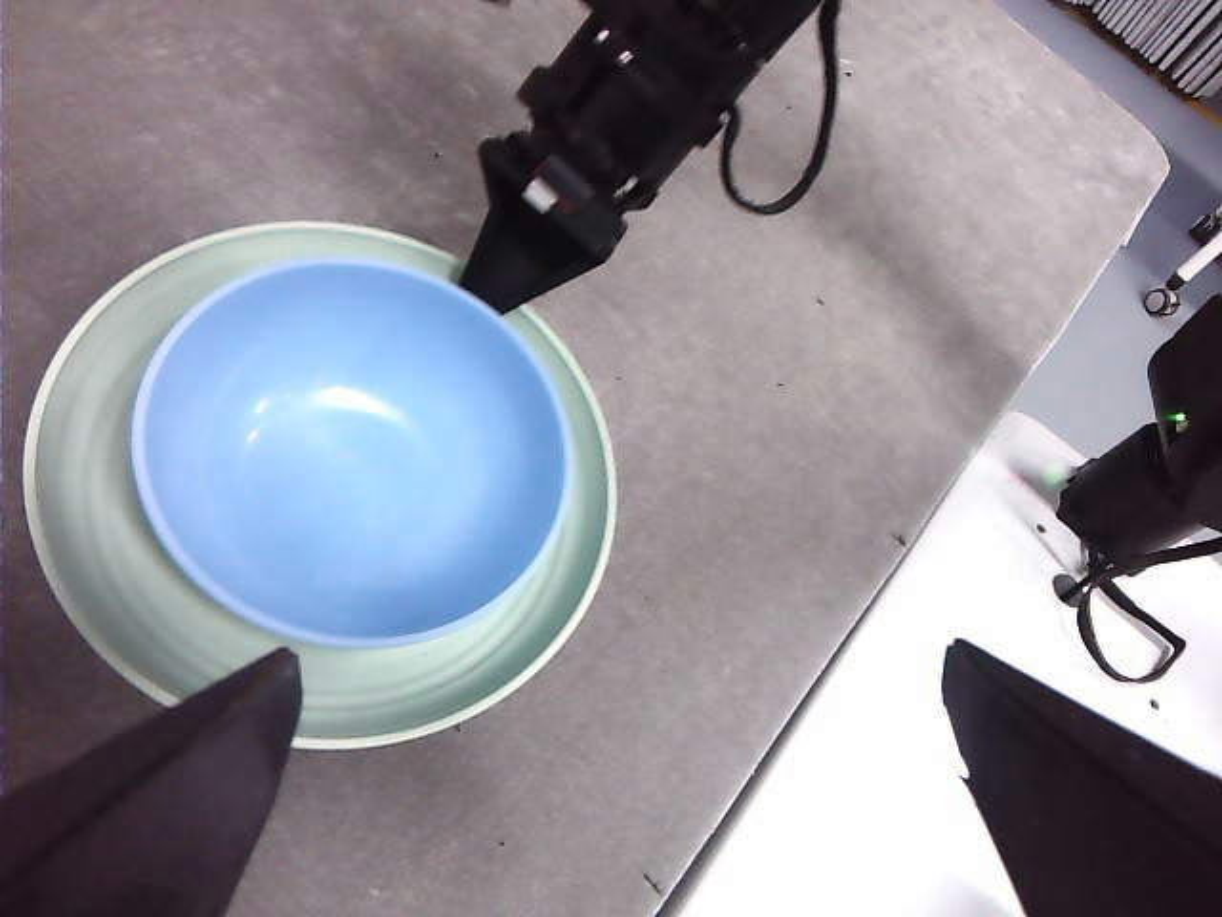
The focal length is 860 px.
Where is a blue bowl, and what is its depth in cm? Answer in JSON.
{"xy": [350, 438], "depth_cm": 36.4}
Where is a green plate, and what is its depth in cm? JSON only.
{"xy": [167, 639], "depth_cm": 28.7}
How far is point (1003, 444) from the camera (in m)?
0.53
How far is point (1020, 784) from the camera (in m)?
0.10
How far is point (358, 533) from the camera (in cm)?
34.6
